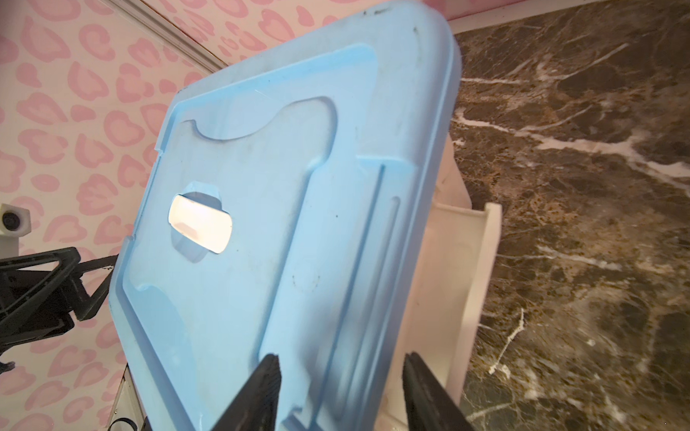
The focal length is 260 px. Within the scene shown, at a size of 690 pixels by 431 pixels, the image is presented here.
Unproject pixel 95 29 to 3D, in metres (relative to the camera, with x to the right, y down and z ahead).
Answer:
(-0.503, -0.351, 0.513)

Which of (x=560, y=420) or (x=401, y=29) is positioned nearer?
(x=401, y=29)

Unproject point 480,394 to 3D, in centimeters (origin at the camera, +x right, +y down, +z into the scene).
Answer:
(10.9, 13.6, 21.0)

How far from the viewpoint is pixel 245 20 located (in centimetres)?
47.5

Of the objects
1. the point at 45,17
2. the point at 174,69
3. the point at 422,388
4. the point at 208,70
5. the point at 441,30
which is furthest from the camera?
the point at 208,70

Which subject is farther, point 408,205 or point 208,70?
point 208,70

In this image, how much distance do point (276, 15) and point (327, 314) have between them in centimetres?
49.8

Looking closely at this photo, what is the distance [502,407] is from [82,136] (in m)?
0.807

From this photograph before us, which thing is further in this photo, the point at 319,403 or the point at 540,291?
the point at 540,291

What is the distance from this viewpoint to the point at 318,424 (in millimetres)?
88

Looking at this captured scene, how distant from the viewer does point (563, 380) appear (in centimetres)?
18.4

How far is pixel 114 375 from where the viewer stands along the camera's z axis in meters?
0.655

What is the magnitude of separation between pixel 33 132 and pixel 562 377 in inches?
33.49

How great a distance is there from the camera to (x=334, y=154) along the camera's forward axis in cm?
11.7

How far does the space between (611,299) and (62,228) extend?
0.867 m

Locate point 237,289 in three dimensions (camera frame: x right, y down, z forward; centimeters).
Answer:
(-5.7, 3.7, 13.6)

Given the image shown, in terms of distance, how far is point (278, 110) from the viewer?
0.155m

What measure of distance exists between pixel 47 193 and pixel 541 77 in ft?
2.741

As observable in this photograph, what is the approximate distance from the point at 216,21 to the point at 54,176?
17.51 inches

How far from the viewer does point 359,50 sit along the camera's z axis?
0.396ft

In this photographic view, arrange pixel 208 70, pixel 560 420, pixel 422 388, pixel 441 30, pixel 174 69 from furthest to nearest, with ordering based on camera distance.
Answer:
pixel 208 70 → pixel 174 69 → pixel 560 420 → pixel 441 30 → pixel 422 388

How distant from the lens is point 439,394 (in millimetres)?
71

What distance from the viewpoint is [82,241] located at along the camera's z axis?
1.852 feet
